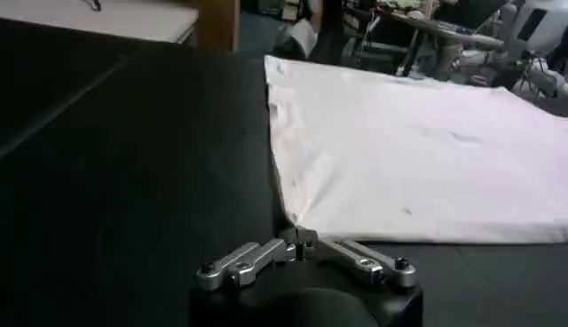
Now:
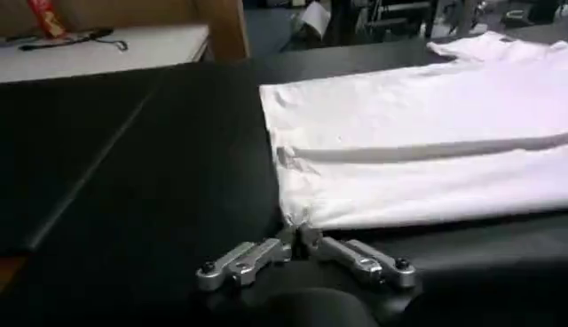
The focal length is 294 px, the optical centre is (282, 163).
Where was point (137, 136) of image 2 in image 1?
[89, 111]
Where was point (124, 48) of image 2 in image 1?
[97, 8]
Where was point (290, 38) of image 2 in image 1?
[275, 48]
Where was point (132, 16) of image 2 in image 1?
out of view
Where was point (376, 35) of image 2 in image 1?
[363, 65]
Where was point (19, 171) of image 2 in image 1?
out of view
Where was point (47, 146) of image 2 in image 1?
out of view
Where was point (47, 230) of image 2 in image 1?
out of view
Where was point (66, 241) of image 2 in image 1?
out of view
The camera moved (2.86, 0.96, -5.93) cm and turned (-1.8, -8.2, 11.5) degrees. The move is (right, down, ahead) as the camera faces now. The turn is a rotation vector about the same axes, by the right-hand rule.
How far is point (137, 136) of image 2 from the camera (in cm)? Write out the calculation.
Match in image 1: (89, 111)
Lens distortion: small
With the camera's turn undone = (89, 111) rotated by (1.8, 8.2, -11.5) degrees = (137, 139)
Parallax in y = 139 - 136 = 3 px, too small to triangulate
Depth by eye ~ 43.1 cm
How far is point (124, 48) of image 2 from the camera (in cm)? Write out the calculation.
Match in image 1: (97, 8)
Lens distortion: small
With the camera's turn undone = (97, 8) rotated by (1.8, 8.2, -11.5) degrees = (124, 43)
Parallax in y = 43 - 48 = -5 px, too small to triangulate
Depth by eye ~ 88.5 cm
